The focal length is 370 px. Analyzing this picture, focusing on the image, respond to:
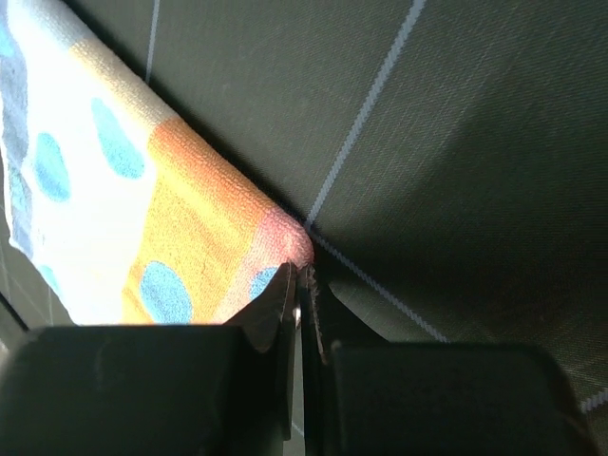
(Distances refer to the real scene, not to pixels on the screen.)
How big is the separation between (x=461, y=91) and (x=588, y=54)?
28 millimetres

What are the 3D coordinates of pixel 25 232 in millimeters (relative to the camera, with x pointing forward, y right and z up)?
(324, -247, -4)

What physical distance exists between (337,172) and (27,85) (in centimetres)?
21.7

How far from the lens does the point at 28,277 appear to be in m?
0.40

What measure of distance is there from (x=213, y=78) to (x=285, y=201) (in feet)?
0.19

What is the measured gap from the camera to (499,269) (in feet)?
0.37

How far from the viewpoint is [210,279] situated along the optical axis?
0.609 feet

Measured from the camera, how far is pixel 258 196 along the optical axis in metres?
0.15

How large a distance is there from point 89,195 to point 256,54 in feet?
0.51

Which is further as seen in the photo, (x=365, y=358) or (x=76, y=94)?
(x=76, y=94)

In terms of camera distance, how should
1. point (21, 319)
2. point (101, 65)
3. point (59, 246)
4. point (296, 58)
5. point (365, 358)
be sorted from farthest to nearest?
point (21, 319) → point (59, 246) → point (101, 65) → point (296, 58) → point (365, 358)

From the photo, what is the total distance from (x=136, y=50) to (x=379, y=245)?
144 millimetres

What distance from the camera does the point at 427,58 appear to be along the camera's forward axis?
0.340 ft

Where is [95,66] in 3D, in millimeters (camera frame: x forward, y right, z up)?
(178, -102, 78)

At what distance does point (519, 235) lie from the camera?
0.345ft

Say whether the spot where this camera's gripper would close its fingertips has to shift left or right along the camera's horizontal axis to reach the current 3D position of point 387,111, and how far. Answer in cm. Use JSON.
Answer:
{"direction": "right", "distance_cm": 2.8}

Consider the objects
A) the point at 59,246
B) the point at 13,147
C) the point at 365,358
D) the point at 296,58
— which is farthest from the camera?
the point at 59,246

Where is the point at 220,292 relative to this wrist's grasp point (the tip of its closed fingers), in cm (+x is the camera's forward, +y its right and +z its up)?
(3.4, -3.9, -1.4)

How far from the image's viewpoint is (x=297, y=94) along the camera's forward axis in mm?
131

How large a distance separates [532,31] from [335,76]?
0.06 metres

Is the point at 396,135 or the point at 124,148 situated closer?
the point at 396,135

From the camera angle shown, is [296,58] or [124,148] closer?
[296,58]

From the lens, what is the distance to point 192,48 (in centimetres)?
15.3

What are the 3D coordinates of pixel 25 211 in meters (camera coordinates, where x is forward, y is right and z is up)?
(0.306, -0.233, 0.013)

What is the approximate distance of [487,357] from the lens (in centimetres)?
3.3

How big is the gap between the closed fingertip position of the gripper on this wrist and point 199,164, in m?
0.06

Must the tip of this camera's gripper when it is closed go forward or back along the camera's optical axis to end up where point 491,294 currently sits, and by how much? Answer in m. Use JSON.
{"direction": "back", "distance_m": 0.034}
